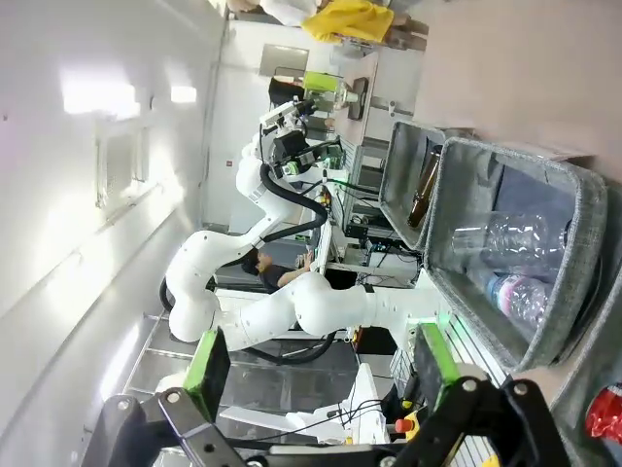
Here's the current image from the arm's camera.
Query: What distance separates the spot at pixel (212, 26) from the camera (cm)? Round it. Tell me briefly.
Result: 451 centimeters.
Query: Verify: the spot at pixel (235, 121) has smaller depth from the camera than the spot at pixel (321, 36). Write 1 for yes and 0 for no.
Result: 0
Query: Give me the range from the camera to the spot at pixel (93, 77). Measure in cm. Round it. Answer in a sentence.
Result: Its depth is about 202 centimeters.
Query: Measure the straight-line distance from the spot at pixel (235, 121) to the spot at pixel (77, 283). Measure in cm. Round it. Tell me briefly.
Result: Roughly 402 centimeters.
